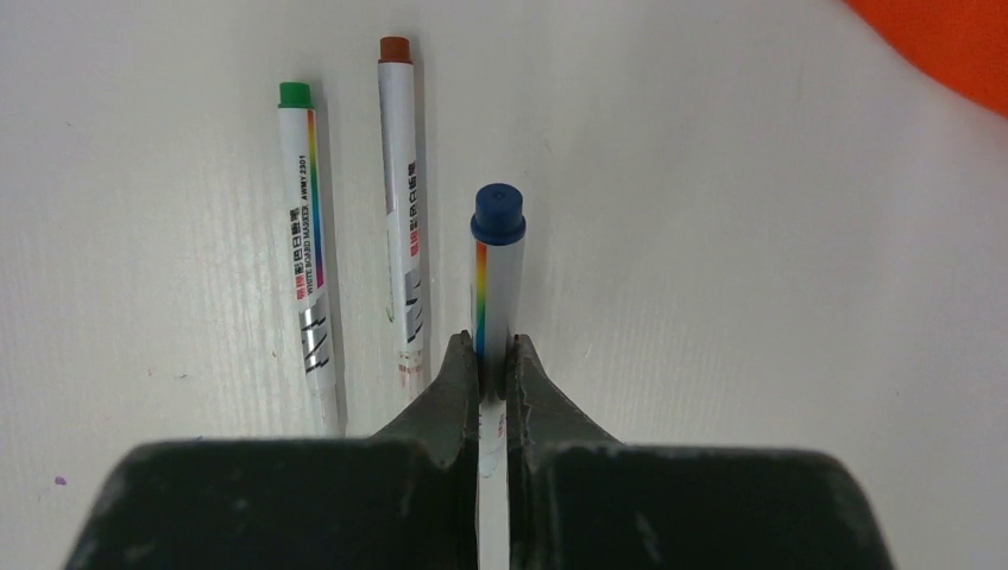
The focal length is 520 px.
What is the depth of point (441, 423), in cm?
8.3
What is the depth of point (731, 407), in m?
0.203
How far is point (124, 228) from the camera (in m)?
0.170
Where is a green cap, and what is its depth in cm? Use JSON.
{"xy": [295, 92], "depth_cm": 15.7}
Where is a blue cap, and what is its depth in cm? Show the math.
Position in the image: (498, 220)
Edges: (498, 183), (498, 245)
Apparent size = 245 − 183 = 62 px
Actual size ≈ 1.1 cm
Distance from the camera = focal length × actual size / apparent size = 520 × 1.1 / 62 = 9.2 cm
